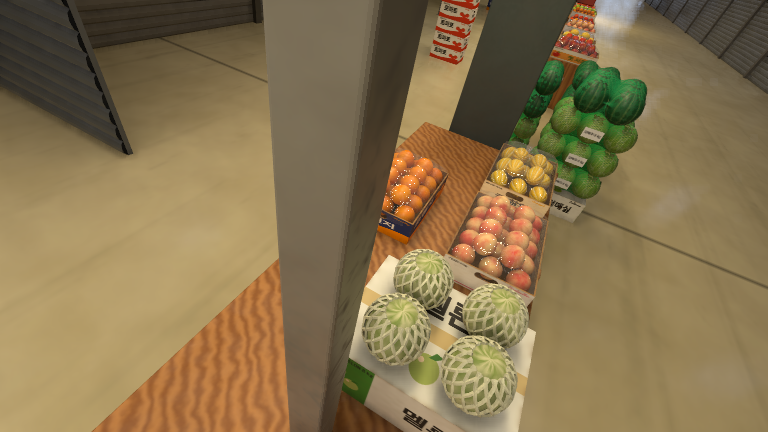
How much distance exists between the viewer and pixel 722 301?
6.612 ft

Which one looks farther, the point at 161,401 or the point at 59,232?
the point at 59,232

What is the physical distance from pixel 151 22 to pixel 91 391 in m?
3.69

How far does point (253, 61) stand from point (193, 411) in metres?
3.56

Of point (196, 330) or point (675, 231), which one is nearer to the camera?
point (196, 330)

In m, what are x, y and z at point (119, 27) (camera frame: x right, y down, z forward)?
(-2.528, -1.802, 3.159)

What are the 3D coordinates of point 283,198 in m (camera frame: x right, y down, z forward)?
(-0.081, -0.014, 0.266)

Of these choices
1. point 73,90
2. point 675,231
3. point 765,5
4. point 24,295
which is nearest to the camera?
point 24,295

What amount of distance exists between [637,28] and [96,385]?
15839 mm

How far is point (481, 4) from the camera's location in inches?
365.60

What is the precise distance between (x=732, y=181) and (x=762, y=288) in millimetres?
1774

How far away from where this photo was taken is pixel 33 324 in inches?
49.62

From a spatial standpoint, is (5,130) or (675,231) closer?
(5,130)

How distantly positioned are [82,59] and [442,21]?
402.6 cm

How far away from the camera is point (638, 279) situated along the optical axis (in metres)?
2.03

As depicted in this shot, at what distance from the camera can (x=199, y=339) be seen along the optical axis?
2.913 feet

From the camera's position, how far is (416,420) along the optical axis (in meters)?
0.74

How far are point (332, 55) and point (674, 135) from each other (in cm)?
536.8

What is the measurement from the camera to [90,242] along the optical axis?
156.4 centimetres

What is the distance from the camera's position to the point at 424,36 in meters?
5.53

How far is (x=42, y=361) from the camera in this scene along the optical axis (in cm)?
117.7

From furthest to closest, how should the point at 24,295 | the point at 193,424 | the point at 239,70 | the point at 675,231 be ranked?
the point at 239,70
the point at 675,231
the point at 24,295
the point at 193,424

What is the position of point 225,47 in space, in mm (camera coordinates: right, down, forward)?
(-1752, -1862, 3653)
